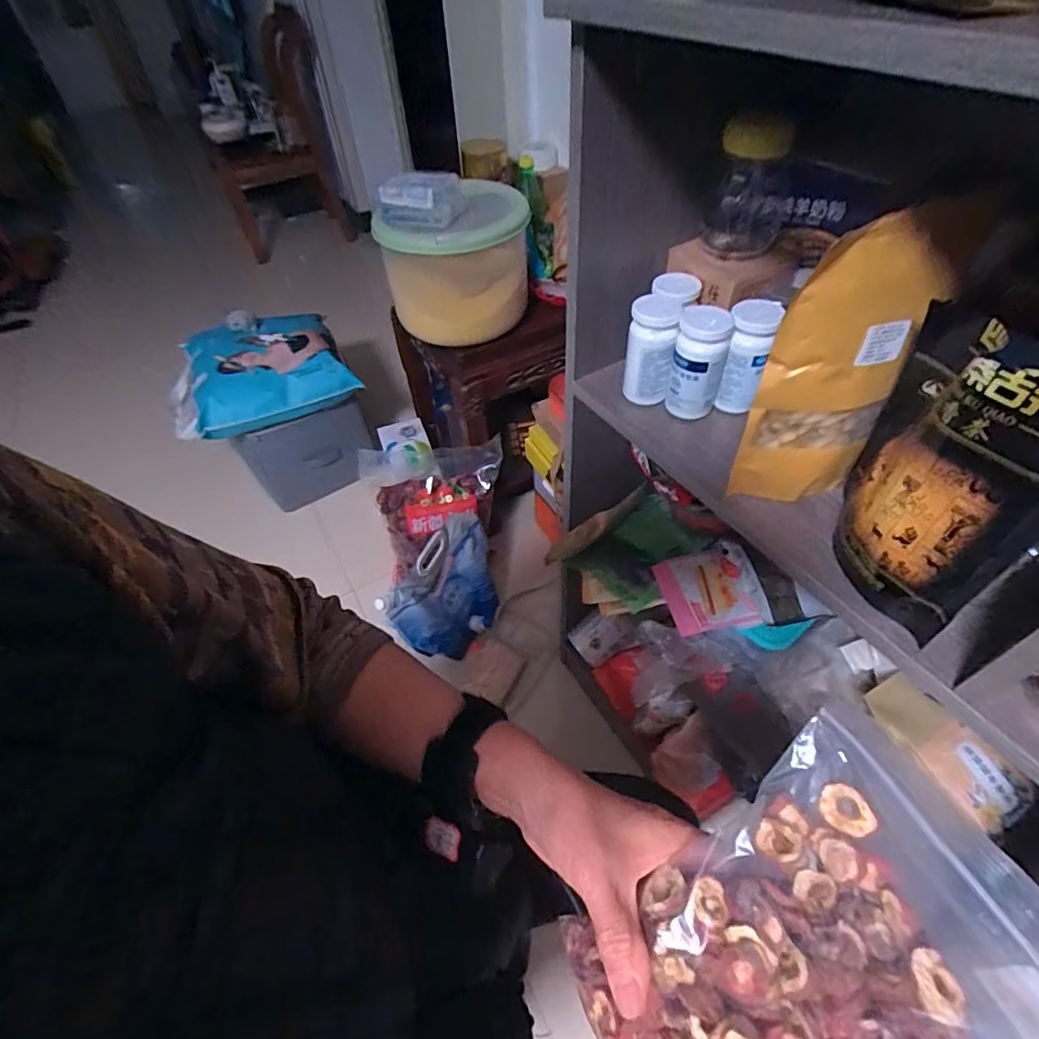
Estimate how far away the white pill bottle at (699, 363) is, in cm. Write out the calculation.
Edge pixels: (710, 306), (688, 421)
True size ≈ 12.1 cm
Apparent size = √((710 − 688)² + (421 − 306)²) = 117 px
Focal length ≈ 530 px
Distance = focal length × true size ÷ apparent size = 530 × 12.1 ÷ 117 = 54.8 cm
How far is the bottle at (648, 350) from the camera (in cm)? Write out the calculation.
Edge pixels: (658, 293), (639, 406)
True size ≈ 12.2 cm
Apparent size = √((658 − 639)² + (406 − 293)²) = 115 px
Distance = focal length × true size ÷ apparent size = 530 × 12.2 ÷ 115 = 56.2 cm
